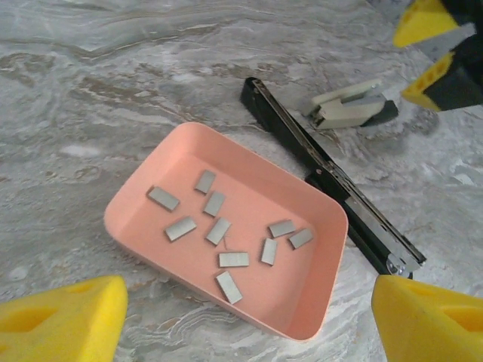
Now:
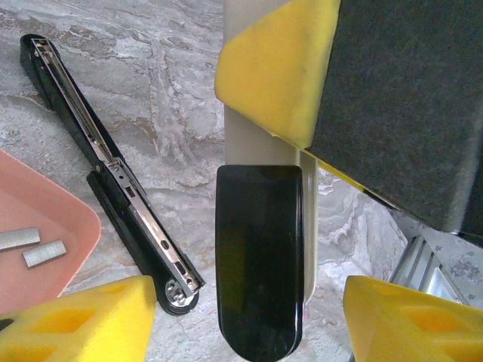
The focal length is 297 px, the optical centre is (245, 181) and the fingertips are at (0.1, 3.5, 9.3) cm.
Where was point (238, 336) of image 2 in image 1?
out of view
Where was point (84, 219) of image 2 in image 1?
[327, 211]
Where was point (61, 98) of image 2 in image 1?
[279, 121]
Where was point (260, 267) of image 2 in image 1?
out of view
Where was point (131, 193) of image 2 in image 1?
[347, 188]
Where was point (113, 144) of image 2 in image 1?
[322, 150]
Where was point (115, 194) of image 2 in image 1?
[333, 191]
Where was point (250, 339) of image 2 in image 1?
out of view
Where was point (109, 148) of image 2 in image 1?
[320, 154]
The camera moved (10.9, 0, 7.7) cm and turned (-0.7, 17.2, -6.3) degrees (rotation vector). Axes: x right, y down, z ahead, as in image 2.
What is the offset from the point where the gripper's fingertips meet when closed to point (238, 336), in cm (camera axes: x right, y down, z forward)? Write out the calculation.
Match in image 1: out of view, so can't triangulate
Estimated depth ~ 8.7 cm
Right of the camera = (x - centre x) * depth / focal length = (238 - 245) * 8.7 / 297 = -0.2 cm
Down from the camera = (y - centre y) * depth / focal length = (336 - 181) * 8.7 / 297 = 4.5 cm
From the fingertips = (right, down, depth) - fingertips = (-0.2, 4.5, 8.7) - (0.1, 3.5, 9.3) = (-0.3, 1.0, -0.6) cm
Is that point where the fingertips would close? yes
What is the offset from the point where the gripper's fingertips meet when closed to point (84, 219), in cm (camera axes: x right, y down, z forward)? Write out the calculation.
Match in image 1: (327, 211)
Lens distortion: small
Corrected for the turn = (327, 211) rotated by (0.7, -17.2, 6.3) degrees = (233, 210)
Parallax in x = 233 - 84 = 149 px
Pixels from centre = 233 - 245 = -12 px
Depth = (focal length * move right - pixels from centre * move ahead) / parallax = (297 * 10.9 - (-12) * 7.7) / 149 = (3237.3 - (-92.4)) / 149 = 3329.7 / 149 = 22.3 cm
Right of the camera = (x - centre x) * depth / focal length = (84 - 245) * 22.3 / 297 = -12.1 cm
Down from the camera = (y - centre y) * depth / focal length = (219 - 181) * 22.3 / 297 = 2.9 cm
From the fingertips = (right, down, depth) - fingertips = (-12.1, 2.9, 22.3) - (0.1, 3.5, 9.3) = (-12.2, -0.6, 13.0) cm
Is that point where the fingertips would close? no
